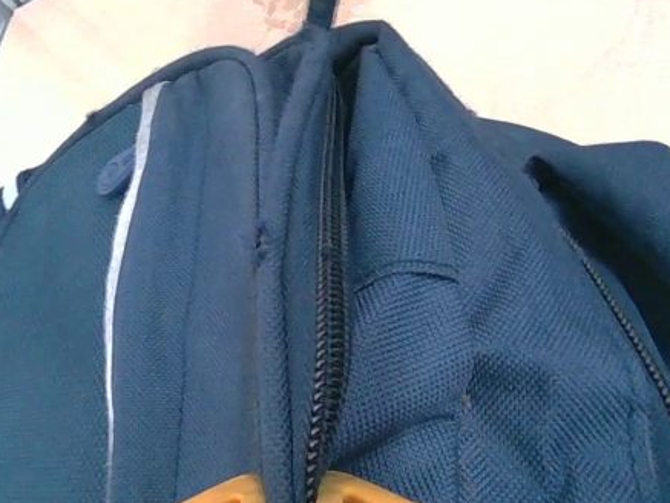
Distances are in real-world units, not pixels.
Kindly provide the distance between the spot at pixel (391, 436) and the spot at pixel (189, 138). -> About 11.7 cm, straight-line.
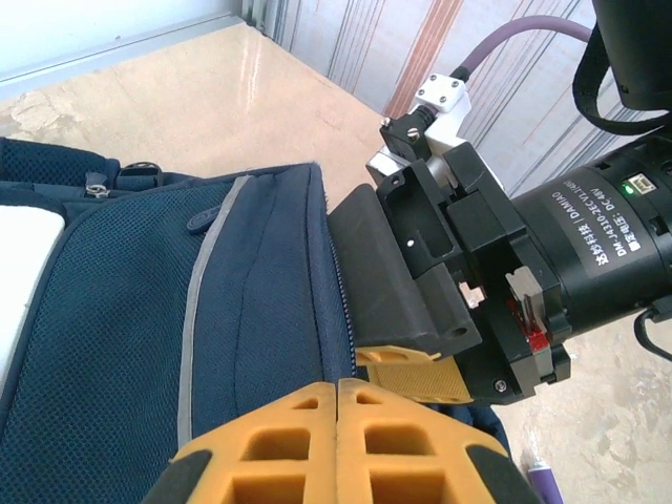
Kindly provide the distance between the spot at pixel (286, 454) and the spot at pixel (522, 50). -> About 49.8 cm, straight-line.
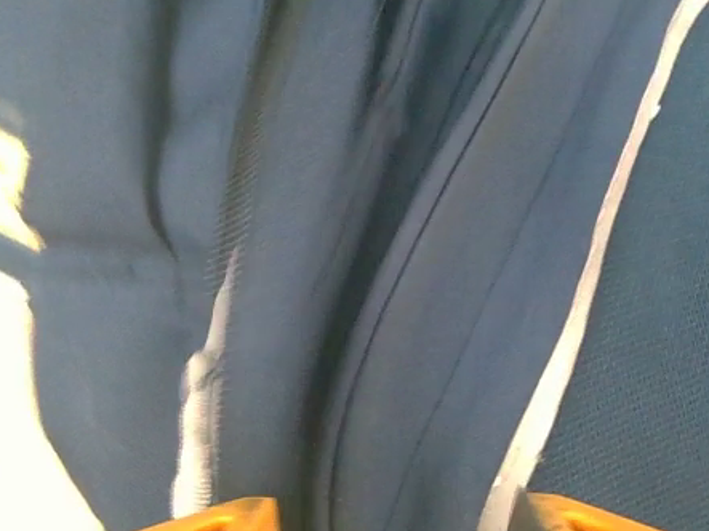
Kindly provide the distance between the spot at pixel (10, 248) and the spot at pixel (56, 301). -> About 2.5 cm, straight-line.
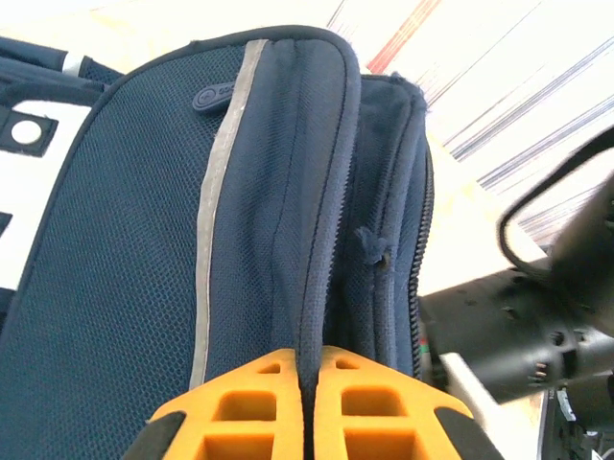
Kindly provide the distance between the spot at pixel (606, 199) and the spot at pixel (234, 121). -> About 12.6 cm, straight-line.
